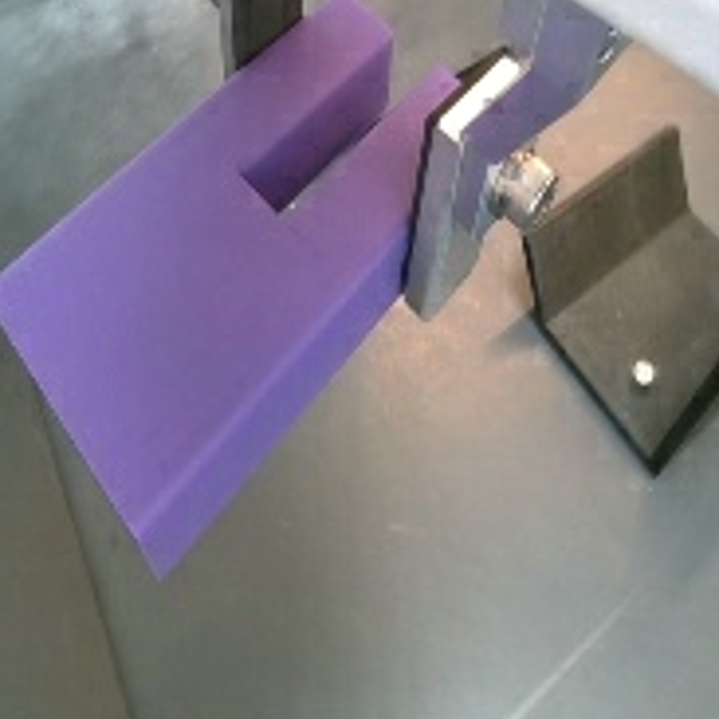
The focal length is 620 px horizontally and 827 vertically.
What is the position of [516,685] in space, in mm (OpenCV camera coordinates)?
(65, 103, 272)

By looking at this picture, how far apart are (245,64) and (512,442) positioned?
0.21 m

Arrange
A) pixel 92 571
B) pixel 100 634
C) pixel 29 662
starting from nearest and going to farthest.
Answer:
pixel 29 662, pixel 100 634, pixel 92 571

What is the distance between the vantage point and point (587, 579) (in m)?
0.29

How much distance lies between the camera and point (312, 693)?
0.26 metres

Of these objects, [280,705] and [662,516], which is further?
[662,516]

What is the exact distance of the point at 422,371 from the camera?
0.33 meters

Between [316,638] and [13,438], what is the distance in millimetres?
156

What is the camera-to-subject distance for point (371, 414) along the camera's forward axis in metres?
0.32

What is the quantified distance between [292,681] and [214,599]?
0.04 metres

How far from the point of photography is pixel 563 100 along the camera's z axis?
104mm

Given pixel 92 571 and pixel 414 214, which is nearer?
pixel 414 214

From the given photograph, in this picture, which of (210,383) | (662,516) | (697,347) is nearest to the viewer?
(210,383)

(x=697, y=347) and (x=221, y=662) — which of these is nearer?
(x=221, y=662)

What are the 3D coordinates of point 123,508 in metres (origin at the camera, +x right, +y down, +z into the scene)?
(-0.041, 0.020, 0.105)

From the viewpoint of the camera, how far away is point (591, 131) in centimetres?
41.9

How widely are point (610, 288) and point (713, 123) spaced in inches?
5.98

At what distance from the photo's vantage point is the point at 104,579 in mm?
276

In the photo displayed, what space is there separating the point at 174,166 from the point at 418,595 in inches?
7.79

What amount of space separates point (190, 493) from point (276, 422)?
22mm

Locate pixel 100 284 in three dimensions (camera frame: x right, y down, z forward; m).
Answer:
(-0.053, -0.011, 0.121)

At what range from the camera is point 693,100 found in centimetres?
43.7

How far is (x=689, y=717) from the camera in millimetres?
272
